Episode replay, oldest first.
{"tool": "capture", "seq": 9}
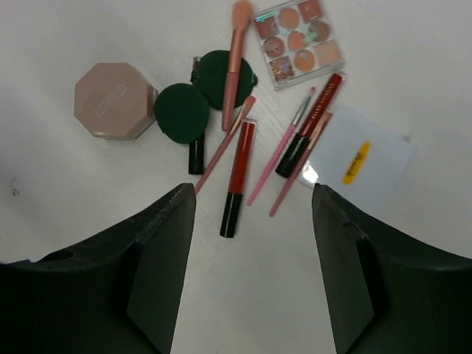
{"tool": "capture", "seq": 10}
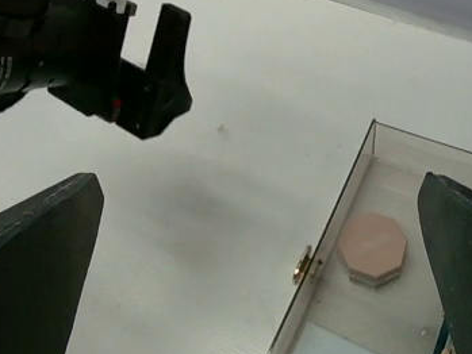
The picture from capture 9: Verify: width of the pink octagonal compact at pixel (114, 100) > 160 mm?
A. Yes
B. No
B
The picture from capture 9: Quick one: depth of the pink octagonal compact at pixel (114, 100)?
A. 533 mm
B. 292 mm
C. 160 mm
B
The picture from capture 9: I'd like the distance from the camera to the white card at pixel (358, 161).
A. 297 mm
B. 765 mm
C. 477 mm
A
